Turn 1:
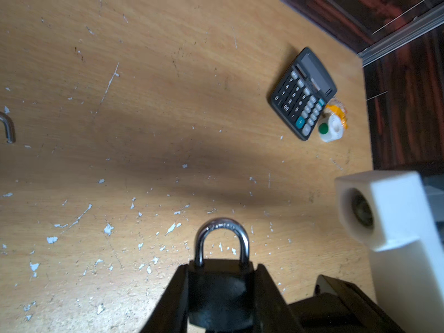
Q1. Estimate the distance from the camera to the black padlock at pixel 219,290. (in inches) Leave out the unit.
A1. 3.0

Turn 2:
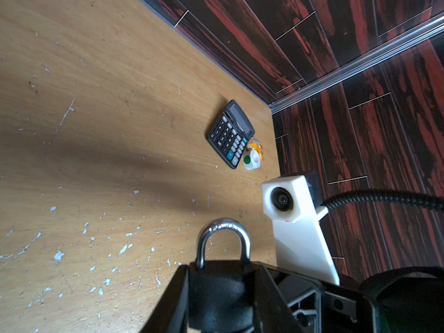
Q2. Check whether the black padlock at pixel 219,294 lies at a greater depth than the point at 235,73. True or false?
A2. False.

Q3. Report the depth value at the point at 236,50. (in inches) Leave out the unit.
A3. 22.5

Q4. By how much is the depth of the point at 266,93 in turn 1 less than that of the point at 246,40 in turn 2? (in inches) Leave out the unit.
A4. 6.8

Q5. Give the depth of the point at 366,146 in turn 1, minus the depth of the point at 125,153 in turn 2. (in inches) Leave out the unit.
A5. 9.0

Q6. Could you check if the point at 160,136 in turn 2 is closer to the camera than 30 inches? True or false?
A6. True.

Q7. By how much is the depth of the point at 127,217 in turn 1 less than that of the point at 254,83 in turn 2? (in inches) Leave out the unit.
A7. 19.2

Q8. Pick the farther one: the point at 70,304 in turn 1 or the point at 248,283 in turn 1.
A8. point at 70,304 in turn 1

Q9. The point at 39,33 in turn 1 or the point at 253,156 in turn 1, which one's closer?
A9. point at 39,33 in turn 1

